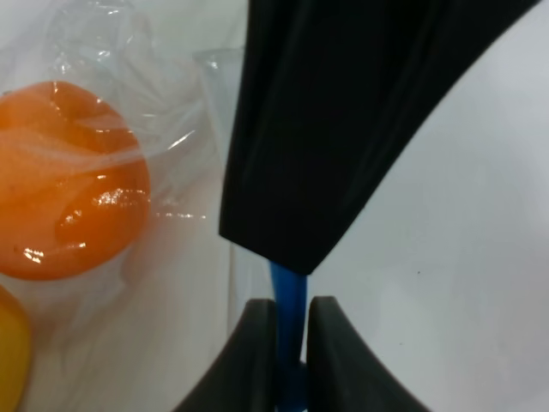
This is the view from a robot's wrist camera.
what is distance of the point at (493, 200) to the camera
No need to be exact. Answer: 212 millimetres
how far is the point at (76, 245) from the point at (496, 83) in real life
No need to be exact. Answer: 183 millimetres
The point at (473, 229) and the point at (23, 148): distance? No need to be exact. Answer: 168 millimetres
For this image, determine the depth of the point at (496, 83). No need to be exact. Answer: 229 millimetres
What depth does the camera see the point at (169, 78) at? No need to be exact. Answer: 259 millimetres
Which is nearer to us in this shot, the point at (473, 229) or the point at (23, 148)? Answer: the point at (23, 148)
Distance, the point at (169, 78) to the point at (493, 200)? No need to be exact. Answer: 161 millimetres
